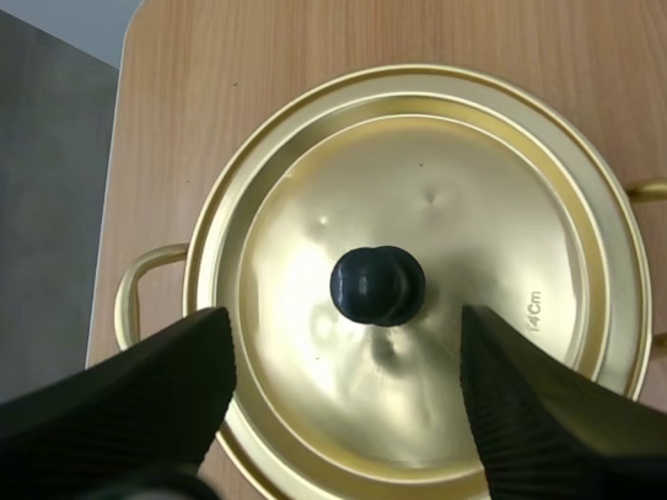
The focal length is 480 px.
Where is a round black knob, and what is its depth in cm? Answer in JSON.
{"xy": [377, 284], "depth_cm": 13.6}
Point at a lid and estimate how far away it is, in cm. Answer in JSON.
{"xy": [434, 162], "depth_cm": 16.8}
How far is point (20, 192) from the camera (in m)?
1.217
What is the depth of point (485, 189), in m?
0.162
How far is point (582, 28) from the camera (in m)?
0.241
